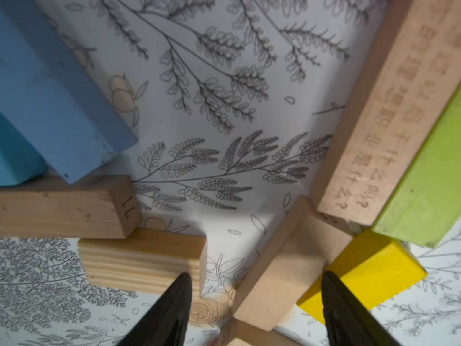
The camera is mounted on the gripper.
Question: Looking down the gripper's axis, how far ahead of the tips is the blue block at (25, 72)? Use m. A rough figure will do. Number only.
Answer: 0.01

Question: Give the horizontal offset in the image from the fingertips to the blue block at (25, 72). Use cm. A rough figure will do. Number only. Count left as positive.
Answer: +8

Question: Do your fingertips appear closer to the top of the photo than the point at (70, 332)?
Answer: yes

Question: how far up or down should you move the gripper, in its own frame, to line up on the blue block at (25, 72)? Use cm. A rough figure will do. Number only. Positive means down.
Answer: -8

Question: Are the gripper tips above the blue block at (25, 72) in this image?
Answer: no

